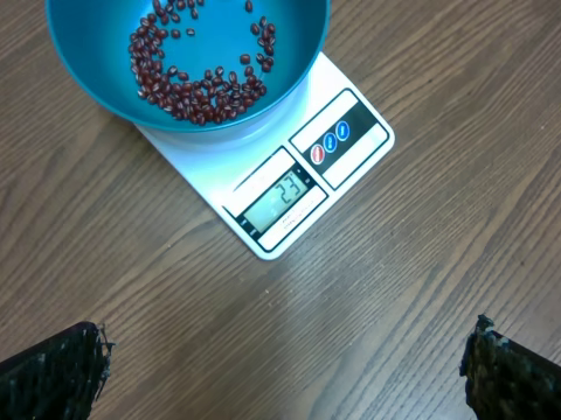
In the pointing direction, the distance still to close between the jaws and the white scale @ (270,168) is eight inches.
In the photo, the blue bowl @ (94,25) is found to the left of the gripper.
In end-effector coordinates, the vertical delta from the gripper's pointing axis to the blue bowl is three inches up.
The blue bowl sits ten inches from the camera.
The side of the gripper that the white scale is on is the left.
